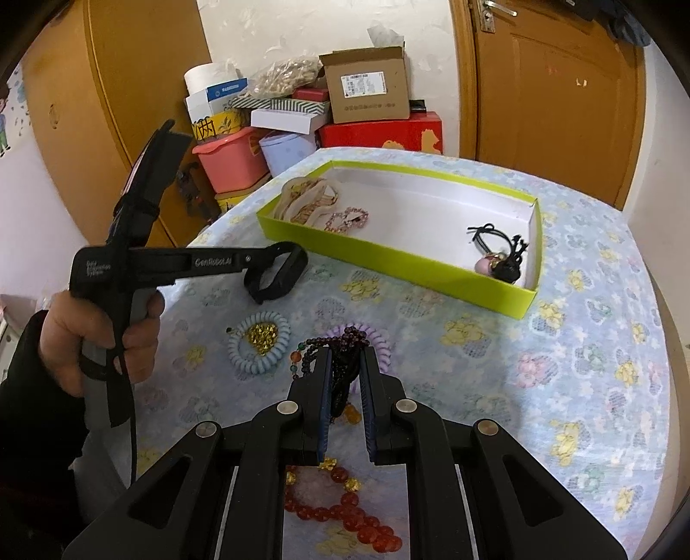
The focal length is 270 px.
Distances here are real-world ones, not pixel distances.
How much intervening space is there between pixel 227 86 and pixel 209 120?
168 millimetres

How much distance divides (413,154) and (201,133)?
29.58 inches

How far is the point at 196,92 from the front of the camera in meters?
0.613

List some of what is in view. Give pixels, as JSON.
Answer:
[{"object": "purple coil hair tie", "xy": [380, 340]}, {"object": "dark bead necklace", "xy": [340, 358]}]

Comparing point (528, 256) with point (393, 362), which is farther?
point (528, 256)

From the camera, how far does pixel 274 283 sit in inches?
8.43

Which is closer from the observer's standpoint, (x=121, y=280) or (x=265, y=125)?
(x=121, y=280)

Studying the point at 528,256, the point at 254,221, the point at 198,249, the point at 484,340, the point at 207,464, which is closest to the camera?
the point at 207,464

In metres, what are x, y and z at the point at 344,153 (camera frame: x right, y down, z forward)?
(0.002, -0.254, 0.452)

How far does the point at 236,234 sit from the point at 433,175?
255 mm

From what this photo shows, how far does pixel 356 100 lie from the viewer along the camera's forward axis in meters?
0.666

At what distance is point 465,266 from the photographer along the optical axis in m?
0.214

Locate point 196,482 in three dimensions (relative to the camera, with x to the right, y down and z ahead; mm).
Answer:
(-33, 44, 41)

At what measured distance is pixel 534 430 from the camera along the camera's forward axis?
4.53 inches

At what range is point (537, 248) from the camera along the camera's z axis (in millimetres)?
184

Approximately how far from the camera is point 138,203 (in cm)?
11.6

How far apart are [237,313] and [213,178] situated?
82.5 cm

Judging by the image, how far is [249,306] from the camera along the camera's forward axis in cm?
22.5
